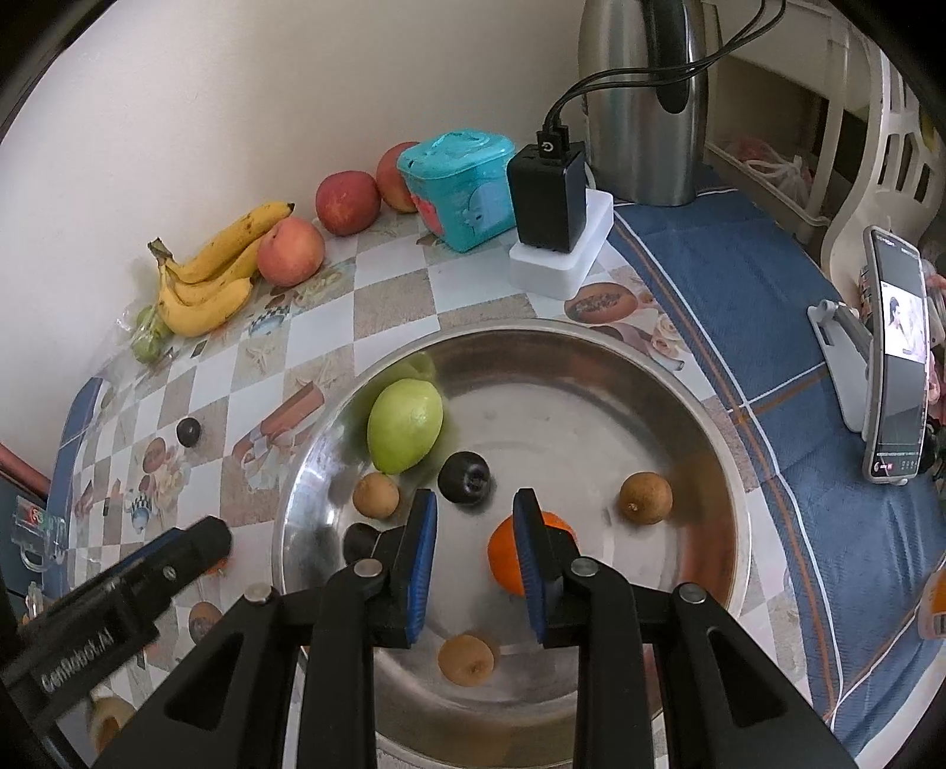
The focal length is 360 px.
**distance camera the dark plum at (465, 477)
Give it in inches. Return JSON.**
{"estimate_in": 6.8}

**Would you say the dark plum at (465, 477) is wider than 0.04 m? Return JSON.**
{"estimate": false}

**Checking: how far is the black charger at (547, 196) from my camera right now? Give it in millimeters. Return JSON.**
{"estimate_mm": 183}

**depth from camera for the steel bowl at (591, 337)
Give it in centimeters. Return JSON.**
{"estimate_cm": 18.1}

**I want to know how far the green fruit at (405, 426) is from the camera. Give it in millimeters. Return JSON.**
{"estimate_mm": 181}

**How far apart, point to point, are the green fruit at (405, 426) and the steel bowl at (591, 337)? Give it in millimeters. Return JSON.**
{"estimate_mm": 107}

